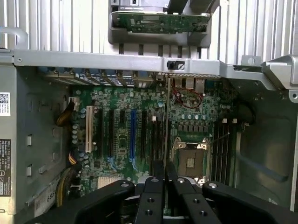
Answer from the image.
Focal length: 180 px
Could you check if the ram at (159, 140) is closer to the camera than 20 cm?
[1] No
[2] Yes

1

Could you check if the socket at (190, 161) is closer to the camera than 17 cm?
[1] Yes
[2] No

2

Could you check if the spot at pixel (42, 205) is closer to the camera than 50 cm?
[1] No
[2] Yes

2

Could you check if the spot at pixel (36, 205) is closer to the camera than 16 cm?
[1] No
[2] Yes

1

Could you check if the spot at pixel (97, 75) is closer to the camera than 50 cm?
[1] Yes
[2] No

1

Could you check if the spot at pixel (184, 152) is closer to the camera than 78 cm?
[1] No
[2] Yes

2

